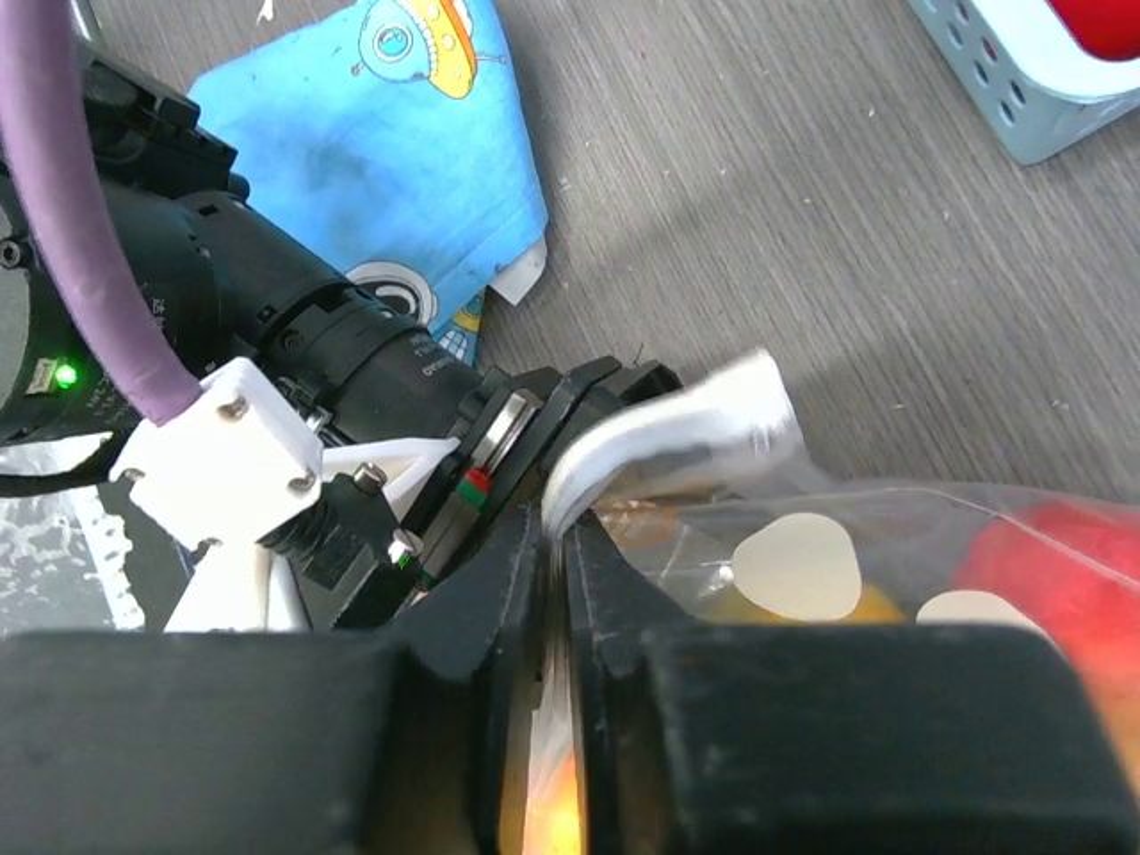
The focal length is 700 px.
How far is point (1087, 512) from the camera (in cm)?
22.1
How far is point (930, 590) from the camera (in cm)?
22.2
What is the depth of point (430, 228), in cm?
26.3
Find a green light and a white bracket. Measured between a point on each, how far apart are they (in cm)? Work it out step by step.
Green light: at (68, 376), depth ≈ 12.4 cm
White bracket: at (214, 455), depth ≈ 10.5 cm
Offset in the image plane ≈ 3.8 cm
Depth offset = 12.4 − 10.5 = 1.9 cm
Straight-line distance = √(offset in the image plane² + depth offset²) = √(3.8² + 1.9²) = 4.2 cm
